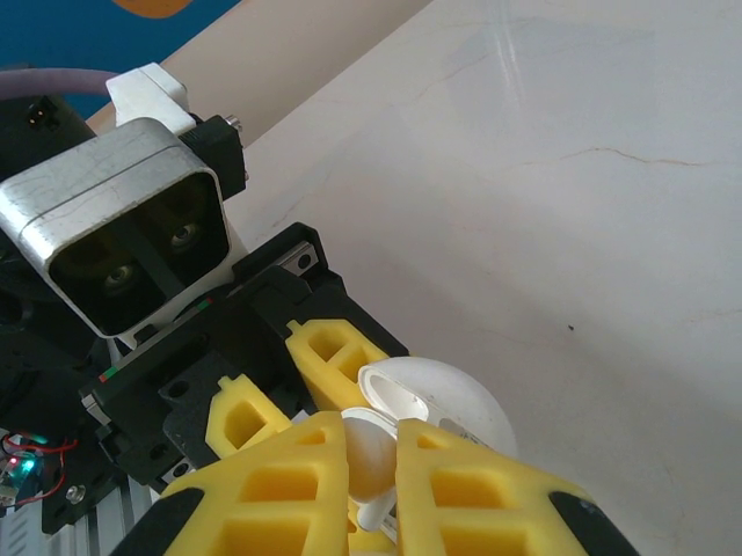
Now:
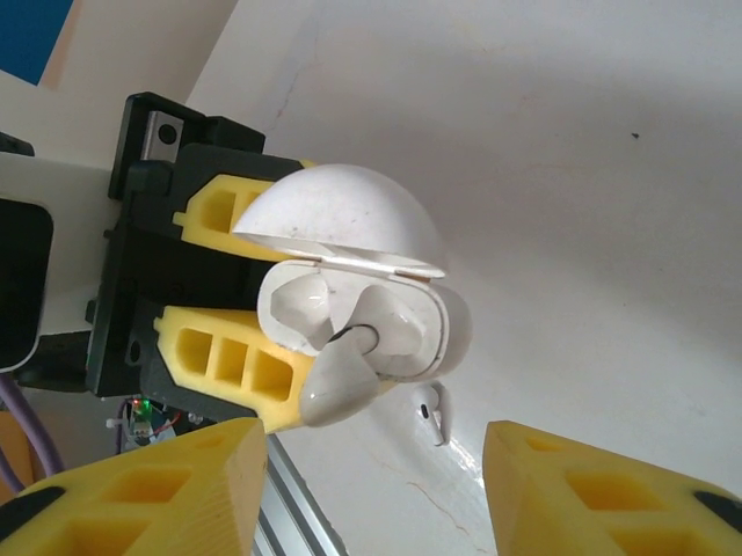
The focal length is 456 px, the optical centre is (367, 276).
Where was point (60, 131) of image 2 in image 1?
hidden
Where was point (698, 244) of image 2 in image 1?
[609, 435]
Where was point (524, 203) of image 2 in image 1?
[469, 360]
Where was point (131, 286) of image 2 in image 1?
moved
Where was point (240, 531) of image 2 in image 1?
on the gripper
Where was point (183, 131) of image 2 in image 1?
moved
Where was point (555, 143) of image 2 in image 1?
[506, 316]
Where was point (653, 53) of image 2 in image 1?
[593, 268]
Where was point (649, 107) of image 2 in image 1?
[585, 308]
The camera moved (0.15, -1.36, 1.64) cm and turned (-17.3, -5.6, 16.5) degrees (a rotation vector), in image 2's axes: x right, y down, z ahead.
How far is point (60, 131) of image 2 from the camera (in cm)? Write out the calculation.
Match in image 1: hidden, so can't triangulate
Estimated depth ≈ 55.1 cm
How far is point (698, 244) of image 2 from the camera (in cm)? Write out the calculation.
Match in image 1: (609, 435)
Lens distortion: small
With the camera's turn undone = (609, 435) rotated by (17.3, 5.6, -16.5) degrees = (676, 216)
Disparity in y = 216 − 244 = -28 px
Pixels from centre = 216 − 276 = -60 px
Depth = (focal length × move down − pixels from centre × move ahead) / disparity = (456 × (-1.36) − (-60) × 1.64) / (-28) = (-620.16 − (-98.4)) / (-28) = -521.76 / (-28) = 18.6 cm
